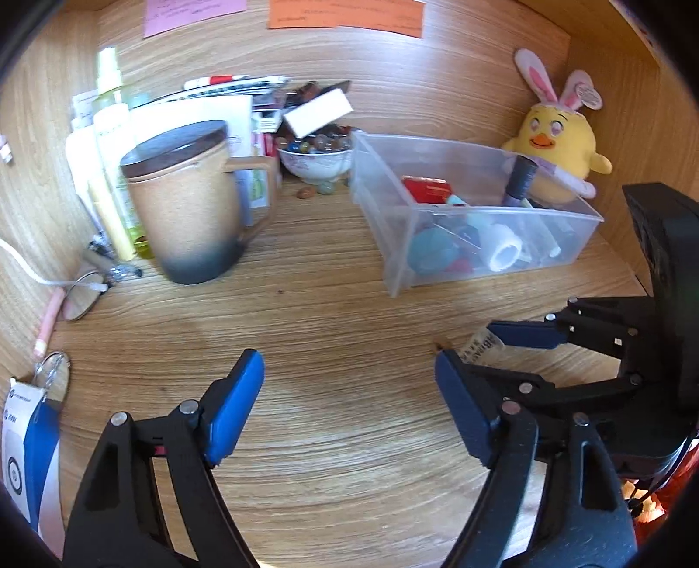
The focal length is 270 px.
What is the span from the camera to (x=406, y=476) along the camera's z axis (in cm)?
11.4

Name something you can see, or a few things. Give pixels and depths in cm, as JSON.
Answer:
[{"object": "eraser", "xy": [483, 348], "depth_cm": 16.0}, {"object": "tan lidded mug", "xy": [192, 205], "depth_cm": 15.3}, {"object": "yellow bunny-eared plush", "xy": [555, 143], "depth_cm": 27.5}]

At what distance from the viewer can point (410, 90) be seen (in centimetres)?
31.6

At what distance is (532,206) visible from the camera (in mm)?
280

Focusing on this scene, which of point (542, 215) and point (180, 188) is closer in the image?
point (180, 188)

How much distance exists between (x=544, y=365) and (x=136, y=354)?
12.32 inches

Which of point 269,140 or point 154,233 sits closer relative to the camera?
point 154,233

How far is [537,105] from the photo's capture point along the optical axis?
292mm

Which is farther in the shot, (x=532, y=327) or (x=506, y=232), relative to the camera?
(x=506, y=232)

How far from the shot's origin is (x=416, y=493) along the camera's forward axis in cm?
10.7

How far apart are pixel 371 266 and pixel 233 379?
16.0 centimetres

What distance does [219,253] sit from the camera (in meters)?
0.19

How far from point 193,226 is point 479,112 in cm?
45.5

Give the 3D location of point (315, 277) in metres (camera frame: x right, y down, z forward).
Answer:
(-0.027, -0.004, 0.214)

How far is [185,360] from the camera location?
15.4 cm

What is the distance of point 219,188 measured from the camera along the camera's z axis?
162mm

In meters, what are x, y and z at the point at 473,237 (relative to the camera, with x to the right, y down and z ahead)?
(0.089, -0.033, 0.176)

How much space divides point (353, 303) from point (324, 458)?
0.11 m
